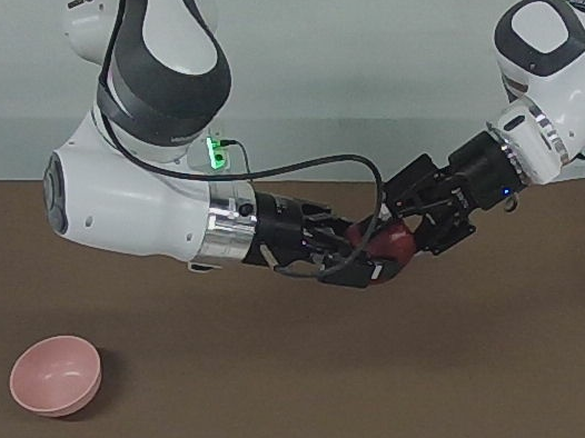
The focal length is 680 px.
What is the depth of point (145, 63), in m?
0.547
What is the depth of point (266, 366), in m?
1.013
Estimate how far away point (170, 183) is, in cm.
60.8
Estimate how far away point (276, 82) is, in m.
1.824
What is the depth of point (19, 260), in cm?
112.8
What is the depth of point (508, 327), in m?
1.060
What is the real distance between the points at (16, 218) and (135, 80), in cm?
75.4
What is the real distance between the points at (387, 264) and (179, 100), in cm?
27.6
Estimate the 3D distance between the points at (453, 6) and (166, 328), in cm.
110.6
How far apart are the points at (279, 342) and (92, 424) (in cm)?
28.6
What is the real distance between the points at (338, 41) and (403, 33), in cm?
16.4
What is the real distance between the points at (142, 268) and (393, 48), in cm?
97.8
